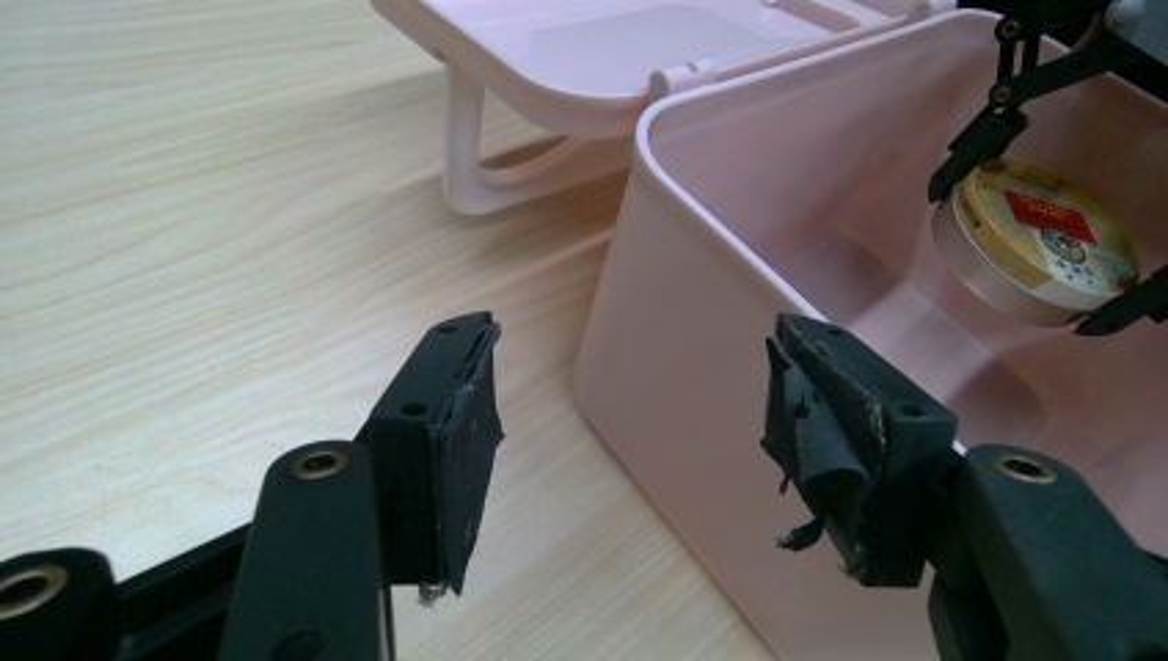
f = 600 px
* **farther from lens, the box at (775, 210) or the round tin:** the box
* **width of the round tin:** 65 mm
